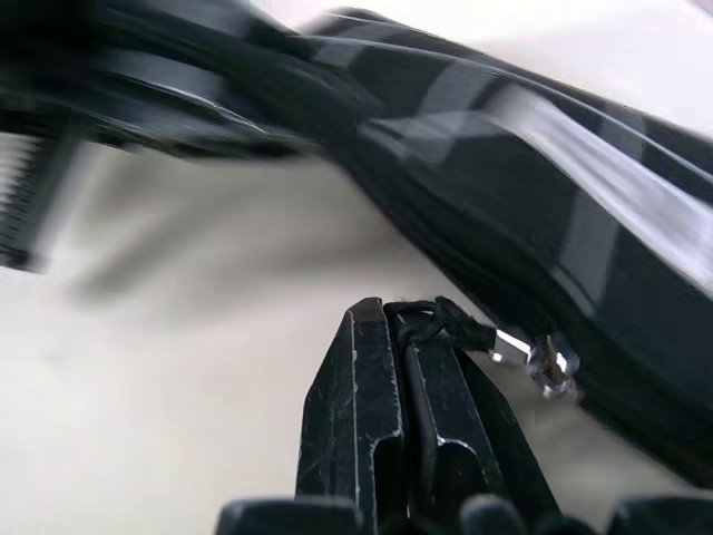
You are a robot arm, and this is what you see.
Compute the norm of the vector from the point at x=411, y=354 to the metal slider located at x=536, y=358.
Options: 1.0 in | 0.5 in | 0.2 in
1.0 in
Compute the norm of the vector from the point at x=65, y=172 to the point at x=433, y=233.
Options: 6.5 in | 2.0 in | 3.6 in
3.6 in
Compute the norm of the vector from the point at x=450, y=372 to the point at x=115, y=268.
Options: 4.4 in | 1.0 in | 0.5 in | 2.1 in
4.4 in
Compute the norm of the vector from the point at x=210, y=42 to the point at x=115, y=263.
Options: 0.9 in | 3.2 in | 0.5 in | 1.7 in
3.2 in
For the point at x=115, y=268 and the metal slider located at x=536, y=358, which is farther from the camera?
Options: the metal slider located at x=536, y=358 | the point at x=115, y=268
the point at x=115, y=268
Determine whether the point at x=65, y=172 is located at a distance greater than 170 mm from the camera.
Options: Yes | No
No
